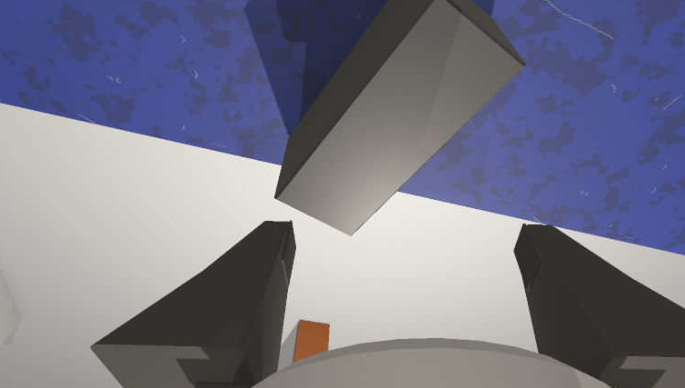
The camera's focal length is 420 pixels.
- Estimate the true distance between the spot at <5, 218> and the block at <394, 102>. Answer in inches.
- 71.5 in
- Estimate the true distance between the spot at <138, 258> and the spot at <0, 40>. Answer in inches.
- 63.2 in
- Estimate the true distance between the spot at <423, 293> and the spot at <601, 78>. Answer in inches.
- 63.8 in
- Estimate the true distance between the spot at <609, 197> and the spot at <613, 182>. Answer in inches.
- 0.5 in
